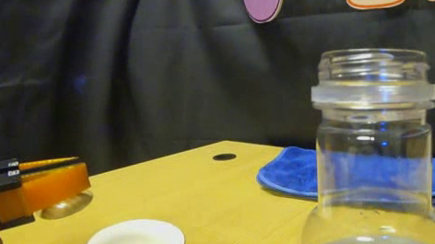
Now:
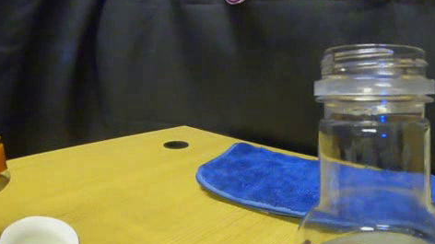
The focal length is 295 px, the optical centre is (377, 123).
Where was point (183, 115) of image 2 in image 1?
[224, 131]
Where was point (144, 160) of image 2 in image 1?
[199, 172]
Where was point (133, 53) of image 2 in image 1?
[164, 77]
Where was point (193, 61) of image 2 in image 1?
[230, 78]
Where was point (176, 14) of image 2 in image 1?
[205, 36]
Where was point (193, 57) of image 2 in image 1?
[229, 75]
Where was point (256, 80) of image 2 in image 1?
[295, 90]
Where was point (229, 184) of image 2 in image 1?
[290, 181]
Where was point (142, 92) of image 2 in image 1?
[178, 112]
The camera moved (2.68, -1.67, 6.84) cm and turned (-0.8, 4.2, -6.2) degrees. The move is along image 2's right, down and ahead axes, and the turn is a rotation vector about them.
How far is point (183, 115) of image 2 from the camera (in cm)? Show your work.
Match in image 1: (224, 131)
Lens distortion: too large to triangulate
Depth by eye ~ 70.6 cm
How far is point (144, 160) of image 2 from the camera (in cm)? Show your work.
Match in image 1: (199, 172)
Lens distortion: too large to triangulate
Depth by eye ~ 44.4 cm
